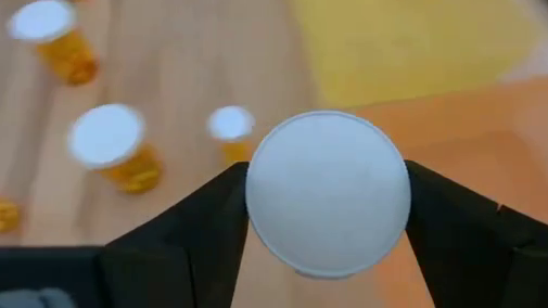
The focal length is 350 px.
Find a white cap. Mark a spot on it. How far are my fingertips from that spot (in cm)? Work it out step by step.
Where the fingertips would meet: pixel (321, 174), depth ~ 10.9 cm
White cap: pixel (327, 192), depth ~ 9.5 cm
Ahead = object depth - fingertip depth = 9.5 - 10.9 = -1.4 cm
Right of the fingertips ~ 0.0 cm
Down from the fingertips ~ 0.2 cm
Distance = sqrt(ahead**2 + right**2 + down**2) = sqrt((-1.4)**2 + 0.0**2 + 0.2**2) = 1.4 cm
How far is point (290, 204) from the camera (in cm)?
9.4
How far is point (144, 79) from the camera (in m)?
0.332
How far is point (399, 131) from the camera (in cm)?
27.8
